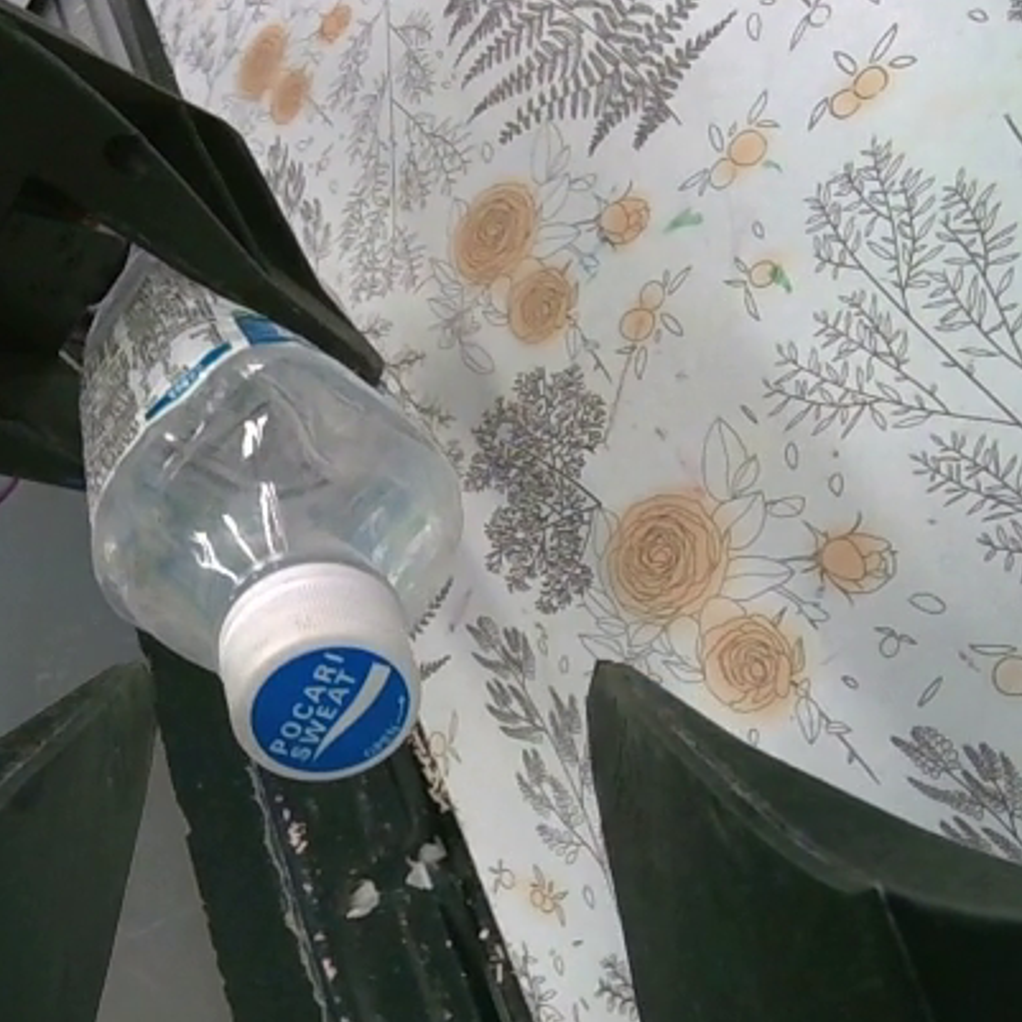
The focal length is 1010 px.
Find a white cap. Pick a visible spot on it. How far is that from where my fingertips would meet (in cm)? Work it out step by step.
Where the fingertips would meet: pixel (371, 683), depth ≈ 14.9 cm
White cap: pixel (319, 676), depth ≈ 14.8 cm
Ahead = object depth − fingertip depth = 14.8 − 14.9 = -0.1 cm
Right of the fingertips ≈ -0.8 cm
Down from the fingertips ≈ -0.1 cm
Straight-line distance = √(ahead² + right² + down²) = √((-0.1)² + (-0.8)² + (-0.1)²) = 0.8 cm
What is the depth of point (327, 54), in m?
0.470
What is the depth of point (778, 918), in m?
0.077
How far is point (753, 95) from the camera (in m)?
0.306
